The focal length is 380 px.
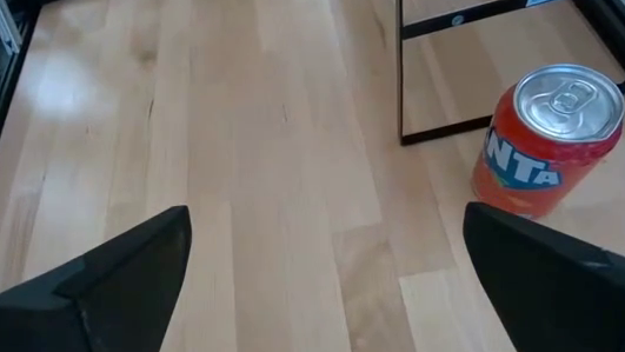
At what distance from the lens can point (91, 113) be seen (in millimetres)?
472

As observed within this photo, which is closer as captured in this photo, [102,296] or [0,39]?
[102,296]

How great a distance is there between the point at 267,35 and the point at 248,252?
27.2cm

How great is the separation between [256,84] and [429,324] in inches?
11.89

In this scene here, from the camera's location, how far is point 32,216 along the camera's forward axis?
41.9cm

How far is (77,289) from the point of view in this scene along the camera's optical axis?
60mm

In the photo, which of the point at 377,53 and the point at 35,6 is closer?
the point at 377,53

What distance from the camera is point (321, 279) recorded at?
328 mm

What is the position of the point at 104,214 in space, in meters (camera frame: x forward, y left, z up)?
(0.400, 0.225, -0.042)

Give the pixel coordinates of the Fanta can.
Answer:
(551,141)

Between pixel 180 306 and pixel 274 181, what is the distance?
0.143 m

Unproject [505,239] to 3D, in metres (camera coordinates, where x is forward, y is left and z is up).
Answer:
(0.092, -0.045, -0.015)

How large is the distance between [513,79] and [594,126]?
17.7 cm

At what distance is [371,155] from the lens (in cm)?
37.0

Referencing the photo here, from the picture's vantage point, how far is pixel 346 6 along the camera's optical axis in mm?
465

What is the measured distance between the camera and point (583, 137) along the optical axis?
216 millimetres

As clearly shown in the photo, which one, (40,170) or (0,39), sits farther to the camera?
(0,39)

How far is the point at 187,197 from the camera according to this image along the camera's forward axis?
38.9 cm
